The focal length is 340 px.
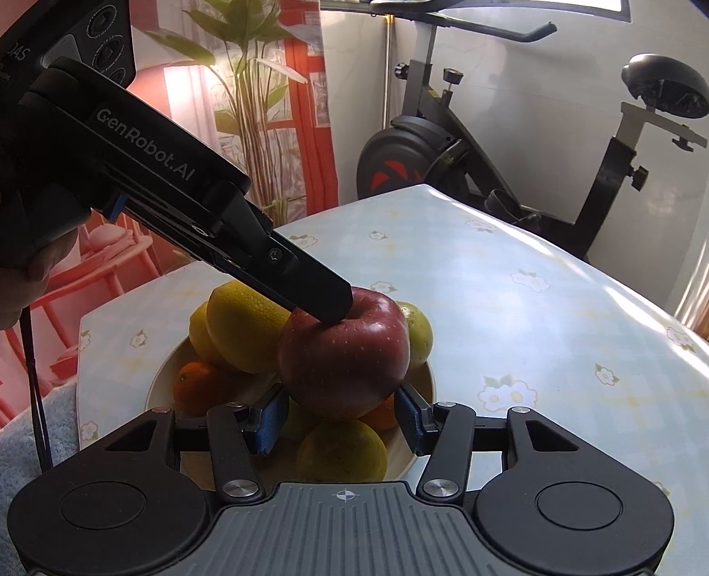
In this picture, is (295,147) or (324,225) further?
(295,147)

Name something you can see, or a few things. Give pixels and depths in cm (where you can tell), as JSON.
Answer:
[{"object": "exercise bike", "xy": [479, 161], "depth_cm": 79.8}, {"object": "apple", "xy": [344, 359], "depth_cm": 11.4}, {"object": "pale blue towel", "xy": [20, 446]}, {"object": "mandarin", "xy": [196, 387], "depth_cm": 20.1}]

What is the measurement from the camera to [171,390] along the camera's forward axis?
0.214 meters

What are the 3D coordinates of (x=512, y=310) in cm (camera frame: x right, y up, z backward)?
(15.0, -1.9, -29.7)

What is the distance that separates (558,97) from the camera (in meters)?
0.751

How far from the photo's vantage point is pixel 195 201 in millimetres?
77

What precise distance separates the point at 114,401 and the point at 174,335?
0.295 ft

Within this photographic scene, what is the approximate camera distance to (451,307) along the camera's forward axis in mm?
306

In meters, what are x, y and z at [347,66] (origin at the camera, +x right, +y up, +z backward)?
(-0.018, 0.806, -1.045)

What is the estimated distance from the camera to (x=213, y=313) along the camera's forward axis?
0.189 metres

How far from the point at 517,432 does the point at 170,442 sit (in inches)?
3.35

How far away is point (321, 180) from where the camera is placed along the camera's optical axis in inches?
33.56

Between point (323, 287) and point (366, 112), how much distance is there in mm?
1264

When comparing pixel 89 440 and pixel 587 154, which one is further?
pixel 587 154

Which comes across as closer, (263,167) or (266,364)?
(266,364)

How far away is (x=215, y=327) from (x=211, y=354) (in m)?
0.044

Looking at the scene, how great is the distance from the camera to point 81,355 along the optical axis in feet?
0.895

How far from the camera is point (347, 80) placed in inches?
42.21
